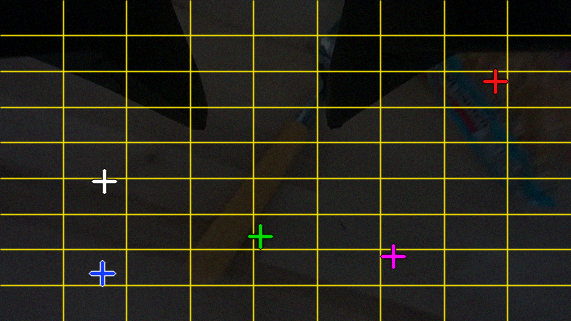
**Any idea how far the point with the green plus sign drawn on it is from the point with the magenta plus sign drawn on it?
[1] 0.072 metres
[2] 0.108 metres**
[1] 0.072 metres

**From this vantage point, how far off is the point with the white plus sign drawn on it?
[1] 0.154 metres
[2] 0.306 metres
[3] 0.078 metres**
[1] 0.154 metres

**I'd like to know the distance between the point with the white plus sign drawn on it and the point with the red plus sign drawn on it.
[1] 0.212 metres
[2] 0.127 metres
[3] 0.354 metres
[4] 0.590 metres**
[1] 0.212 metres

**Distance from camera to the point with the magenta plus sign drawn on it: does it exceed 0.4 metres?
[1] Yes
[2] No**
[2] No

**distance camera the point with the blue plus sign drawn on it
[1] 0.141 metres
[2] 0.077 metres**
[1] 0.141 metres

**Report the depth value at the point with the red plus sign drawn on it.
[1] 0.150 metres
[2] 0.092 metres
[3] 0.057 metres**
[1] 0.150 metres

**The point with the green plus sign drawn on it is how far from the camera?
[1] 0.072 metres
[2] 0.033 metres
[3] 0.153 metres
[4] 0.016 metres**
[3] 0.153 metres

